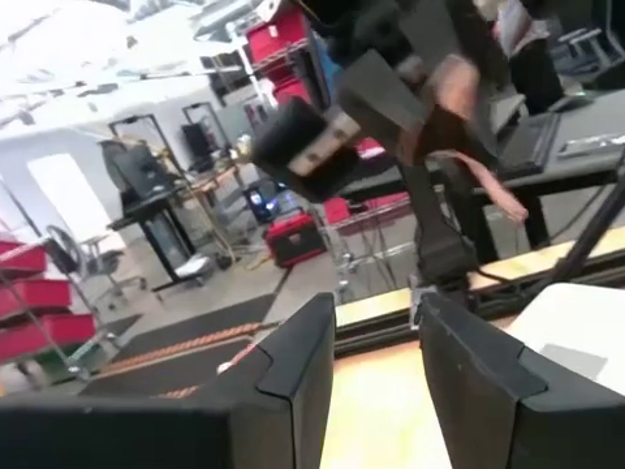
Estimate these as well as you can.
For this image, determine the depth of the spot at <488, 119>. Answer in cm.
17.4 cm.

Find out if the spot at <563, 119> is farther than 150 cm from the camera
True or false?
false

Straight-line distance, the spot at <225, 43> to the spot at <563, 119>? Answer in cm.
About 407.1 cm.

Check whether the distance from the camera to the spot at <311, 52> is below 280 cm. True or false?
true

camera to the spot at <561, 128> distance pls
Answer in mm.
Depth: 1098 mm.

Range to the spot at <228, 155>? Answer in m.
It's about 4.808 m away.

